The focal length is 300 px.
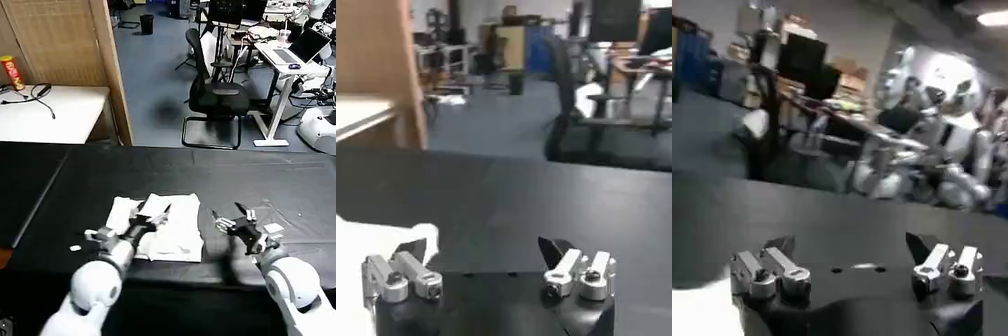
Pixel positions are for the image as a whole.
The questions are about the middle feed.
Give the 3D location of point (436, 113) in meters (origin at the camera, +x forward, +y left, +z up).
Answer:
(4.300, 0.991, 0.795)

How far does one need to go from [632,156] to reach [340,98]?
141.2 cm

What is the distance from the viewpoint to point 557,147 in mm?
1608

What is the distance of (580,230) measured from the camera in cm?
39.2

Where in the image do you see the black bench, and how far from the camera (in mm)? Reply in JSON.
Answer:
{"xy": [559, 205], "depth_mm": 447}

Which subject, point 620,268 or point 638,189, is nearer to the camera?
point 620,268

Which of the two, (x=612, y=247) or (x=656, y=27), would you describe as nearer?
(x=612, y=247)

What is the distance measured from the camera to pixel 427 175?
0.54m

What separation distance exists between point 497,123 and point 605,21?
197.8cm

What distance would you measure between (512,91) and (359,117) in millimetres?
4651

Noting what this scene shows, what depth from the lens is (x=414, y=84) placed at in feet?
3.56

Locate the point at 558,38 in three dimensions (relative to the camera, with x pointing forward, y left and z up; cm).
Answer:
(163.4, -28.4, 68.8)

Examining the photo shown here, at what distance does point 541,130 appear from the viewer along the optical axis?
3.66 m

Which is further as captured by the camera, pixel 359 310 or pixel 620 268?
pixel 620 268

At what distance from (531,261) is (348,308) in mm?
193

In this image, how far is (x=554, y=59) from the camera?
1519 mm

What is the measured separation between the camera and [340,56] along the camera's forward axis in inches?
56.94

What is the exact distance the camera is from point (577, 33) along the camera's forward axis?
3.07 meters
